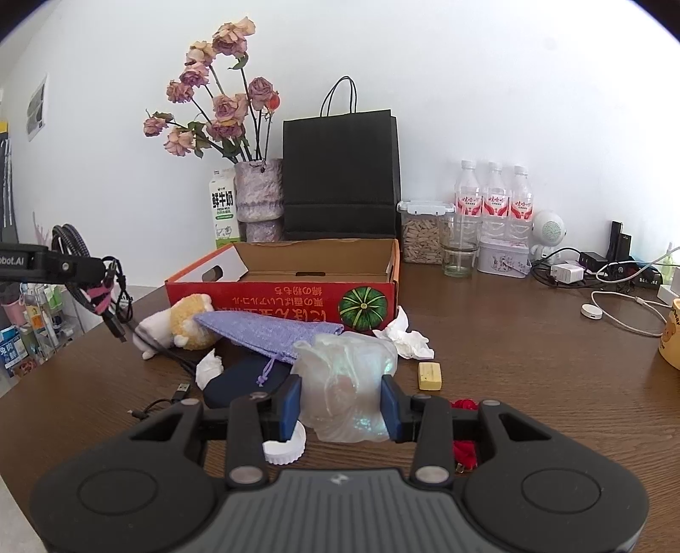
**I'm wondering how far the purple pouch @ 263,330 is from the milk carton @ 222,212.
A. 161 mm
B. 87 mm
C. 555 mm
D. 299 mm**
C

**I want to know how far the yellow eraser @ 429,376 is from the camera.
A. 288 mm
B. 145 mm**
A

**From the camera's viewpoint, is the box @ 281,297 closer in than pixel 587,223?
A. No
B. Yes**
B

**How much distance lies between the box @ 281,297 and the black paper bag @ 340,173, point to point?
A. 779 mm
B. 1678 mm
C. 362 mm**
C

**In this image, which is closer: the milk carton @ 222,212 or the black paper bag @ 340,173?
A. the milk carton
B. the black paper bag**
B

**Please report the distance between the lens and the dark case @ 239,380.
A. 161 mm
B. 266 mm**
B

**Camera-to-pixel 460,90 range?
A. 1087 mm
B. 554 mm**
B

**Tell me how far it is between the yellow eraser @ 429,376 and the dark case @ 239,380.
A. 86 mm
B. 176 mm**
B

